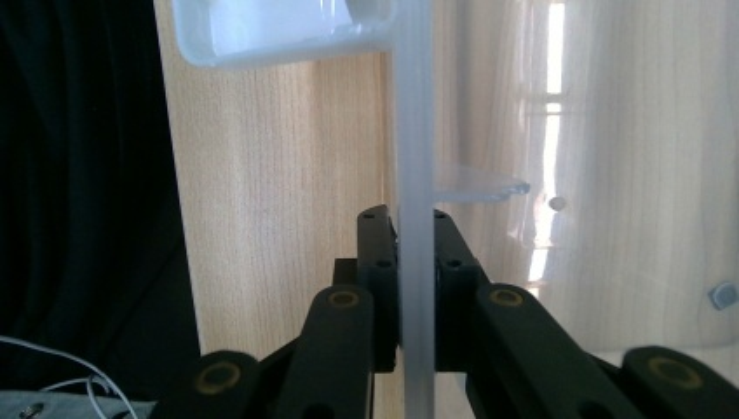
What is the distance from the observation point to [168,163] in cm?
19.9

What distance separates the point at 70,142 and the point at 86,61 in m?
0.03

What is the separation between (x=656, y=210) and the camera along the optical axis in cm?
16.1

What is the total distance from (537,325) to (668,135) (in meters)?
0.14

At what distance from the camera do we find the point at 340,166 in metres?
0.15

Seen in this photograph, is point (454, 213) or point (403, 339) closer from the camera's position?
point (403, 339)

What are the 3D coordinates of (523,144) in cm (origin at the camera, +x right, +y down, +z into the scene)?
(6.3, -2.7, 15.5)

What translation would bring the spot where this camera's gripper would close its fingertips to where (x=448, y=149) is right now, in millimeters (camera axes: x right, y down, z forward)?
(24, -31, 42)

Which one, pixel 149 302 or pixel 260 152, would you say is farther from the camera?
pixel 149 302

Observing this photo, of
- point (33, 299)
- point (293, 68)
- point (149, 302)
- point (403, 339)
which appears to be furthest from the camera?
point (149, 302)

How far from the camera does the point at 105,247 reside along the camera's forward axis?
18.9 cm

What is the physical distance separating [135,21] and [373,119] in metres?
0.12

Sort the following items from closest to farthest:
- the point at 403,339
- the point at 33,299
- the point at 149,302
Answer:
1. the point at 403,339
2. the point at 33,299
3. the point at 149,302

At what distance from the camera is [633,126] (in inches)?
6.08

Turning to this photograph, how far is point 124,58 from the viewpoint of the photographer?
169 mm

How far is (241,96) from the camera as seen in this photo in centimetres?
14.9

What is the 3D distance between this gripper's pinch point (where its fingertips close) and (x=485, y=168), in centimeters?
6.3

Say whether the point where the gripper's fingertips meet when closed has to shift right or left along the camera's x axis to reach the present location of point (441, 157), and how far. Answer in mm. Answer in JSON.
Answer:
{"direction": "right", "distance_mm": 21}

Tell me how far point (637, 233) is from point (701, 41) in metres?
0.08

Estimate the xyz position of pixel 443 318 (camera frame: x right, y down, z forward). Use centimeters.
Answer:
(1.5, 2.2, 7.6)

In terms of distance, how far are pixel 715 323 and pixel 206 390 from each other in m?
0.22

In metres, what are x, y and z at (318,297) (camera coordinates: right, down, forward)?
(-0.010, 0.017, 0.072)

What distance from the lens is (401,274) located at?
6.6 centimetres

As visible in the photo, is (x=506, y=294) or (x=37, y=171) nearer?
(x=506, y=294)

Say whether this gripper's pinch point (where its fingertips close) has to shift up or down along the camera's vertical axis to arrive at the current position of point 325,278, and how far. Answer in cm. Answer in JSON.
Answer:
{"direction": "down", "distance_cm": 2.3}

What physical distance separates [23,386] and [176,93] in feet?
0.63

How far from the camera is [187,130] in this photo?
15.1cm
